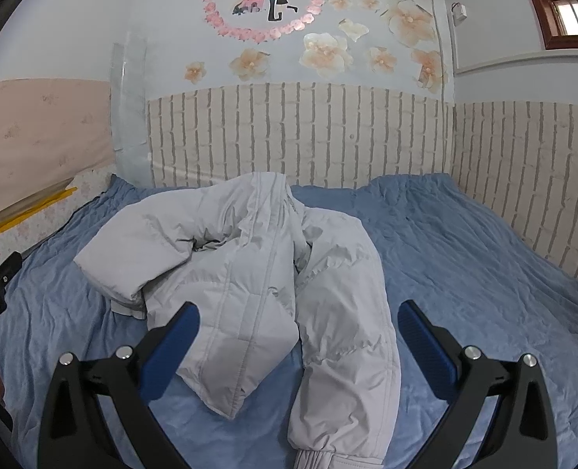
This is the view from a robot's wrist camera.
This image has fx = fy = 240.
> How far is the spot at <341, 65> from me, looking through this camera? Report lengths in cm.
Around 105 centimetres.
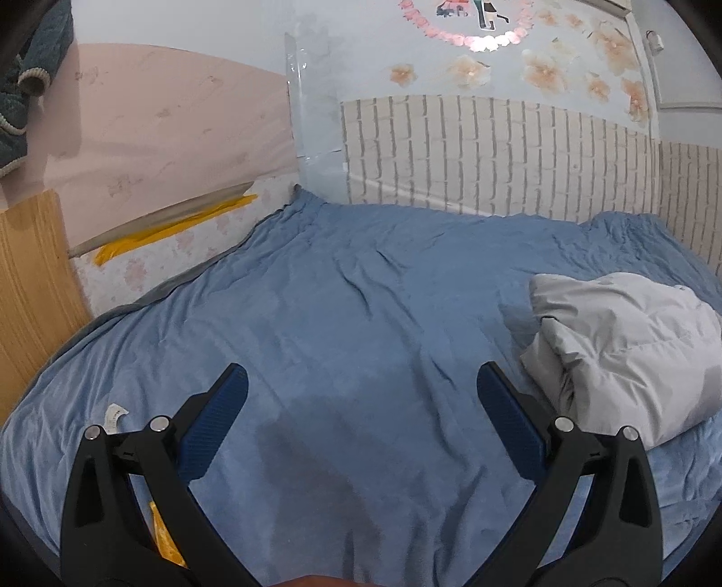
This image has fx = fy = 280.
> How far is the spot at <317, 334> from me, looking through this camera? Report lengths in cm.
Around 48 centimetres.
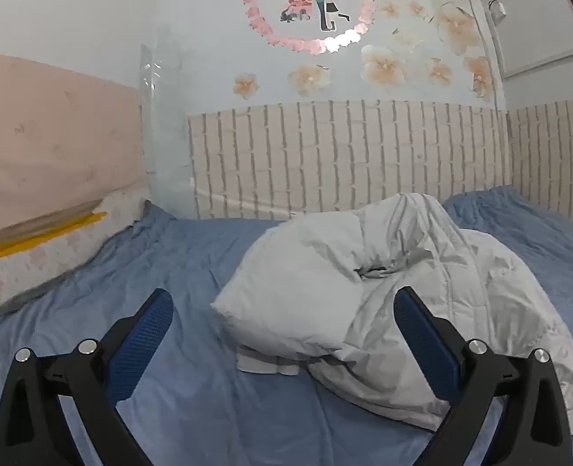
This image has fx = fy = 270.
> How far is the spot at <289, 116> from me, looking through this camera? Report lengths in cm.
Around 125 centimetres.
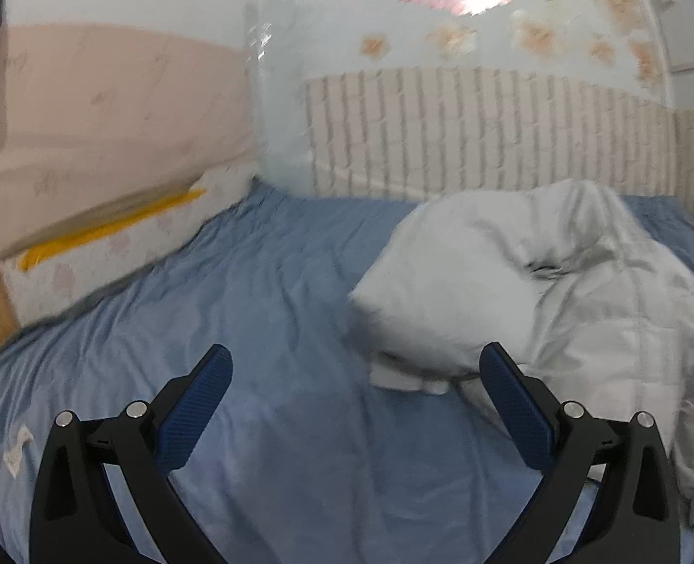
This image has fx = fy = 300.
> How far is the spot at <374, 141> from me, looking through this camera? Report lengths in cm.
Around 118 centimetres.
